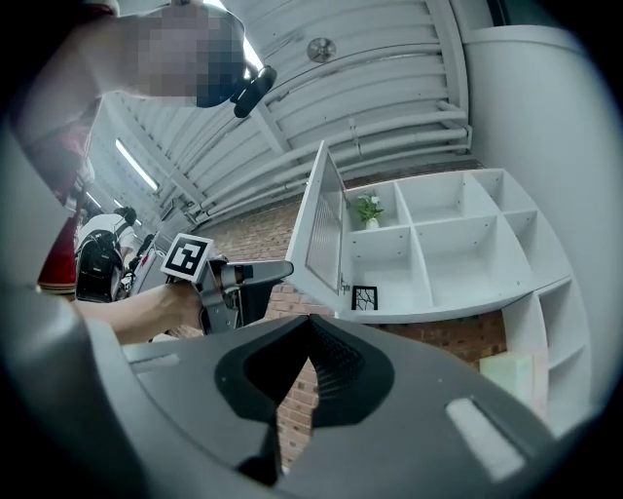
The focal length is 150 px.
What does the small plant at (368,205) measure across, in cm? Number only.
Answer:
12.6
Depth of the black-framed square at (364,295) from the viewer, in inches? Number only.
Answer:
25.1
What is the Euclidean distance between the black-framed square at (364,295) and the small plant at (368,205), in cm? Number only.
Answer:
47.0
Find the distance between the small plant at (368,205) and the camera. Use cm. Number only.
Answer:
75.3
